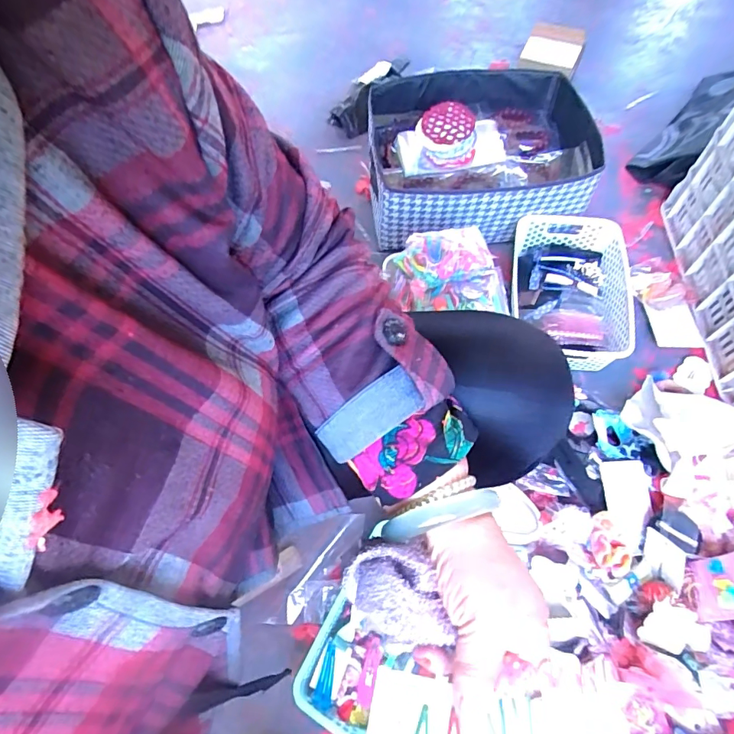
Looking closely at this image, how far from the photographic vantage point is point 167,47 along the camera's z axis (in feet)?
0.474

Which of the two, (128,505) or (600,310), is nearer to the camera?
(128,505)

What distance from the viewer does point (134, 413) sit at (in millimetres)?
174

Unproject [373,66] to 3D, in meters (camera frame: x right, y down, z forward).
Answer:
(0.018, -0.853, 1.262)

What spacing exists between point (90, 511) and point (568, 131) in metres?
0.983

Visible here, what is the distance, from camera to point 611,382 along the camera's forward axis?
2.680 feet

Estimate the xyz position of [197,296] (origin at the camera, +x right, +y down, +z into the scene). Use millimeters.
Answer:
(-72, -30, 189)

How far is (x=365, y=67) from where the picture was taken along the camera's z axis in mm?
1287

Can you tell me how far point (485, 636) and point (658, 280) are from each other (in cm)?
84.1

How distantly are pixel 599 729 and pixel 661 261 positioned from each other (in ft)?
2.576

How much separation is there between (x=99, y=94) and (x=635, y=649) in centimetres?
78.0

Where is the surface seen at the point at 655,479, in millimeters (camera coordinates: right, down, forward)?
(456, 178, 704)

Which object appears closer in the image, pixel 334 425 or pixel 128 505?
pixel 128 505

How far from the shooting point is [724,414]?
717 mm

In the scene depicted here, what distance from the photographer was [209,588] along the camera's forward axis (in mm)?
220

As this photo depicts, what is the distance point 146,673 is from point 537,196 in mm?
839

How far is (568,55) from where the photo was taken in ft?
3.490

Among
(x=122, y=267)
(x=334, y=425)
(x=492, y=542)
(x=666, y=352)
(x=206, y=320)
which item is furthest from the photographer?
(x=666, y=352)

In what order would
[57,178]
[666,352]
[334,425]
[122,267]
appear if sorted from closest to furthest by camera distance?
[57,178], [122,267], [334,425], [666,352]

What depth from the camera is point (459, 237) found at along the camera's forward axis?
68.8 centimetres

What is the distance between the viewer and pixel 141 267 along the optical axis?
0.169 m

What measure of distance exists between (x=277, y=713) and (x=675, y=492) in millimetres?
669

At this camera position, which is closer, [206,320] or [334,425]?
[206,320]
